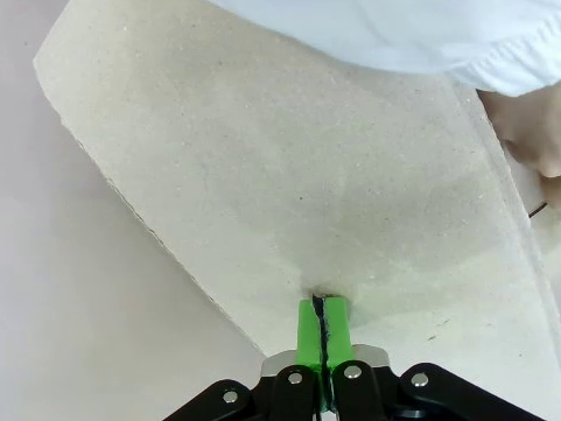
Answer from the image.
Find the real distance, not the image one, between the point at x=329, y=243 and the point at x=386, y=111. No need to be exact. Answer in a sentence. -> They're about 5cm apart.
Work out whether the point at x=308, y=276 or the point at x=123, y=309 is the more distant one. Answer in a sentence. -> It would be the point at x=123, y=309.
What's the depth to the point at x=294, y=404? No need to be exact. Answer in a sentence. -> I'd say 9cm.
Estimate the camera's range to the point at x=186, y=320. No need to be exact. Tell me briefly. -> 24cm from the camera.
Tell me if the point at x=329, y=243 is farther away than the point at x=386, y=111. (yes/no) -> Yes
